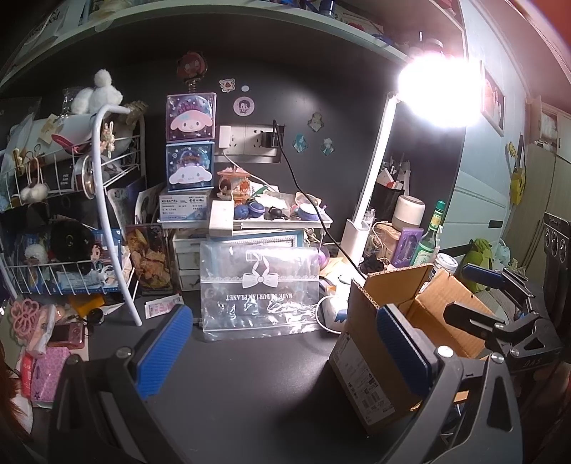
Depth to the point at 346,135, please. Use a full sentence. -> The distance from the camera to the point at 346,135 comes out to 54 cm.
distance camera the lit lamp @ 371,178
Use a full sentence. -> The camera sees the lit lamp @ 371,178 at a depth of 44 cm.
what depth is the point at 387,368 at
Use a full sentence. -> The point at 387,368 has a depth from the camera of 18 cm.
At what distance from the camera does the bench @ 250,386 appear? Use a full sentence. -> The depth of the bench @ 250,386 is 26 cm.
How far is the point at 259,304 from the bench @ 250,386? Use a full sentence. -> The Euclidean distance from the point at 259,304 to the bench @ 250,386 measures 15 cm.
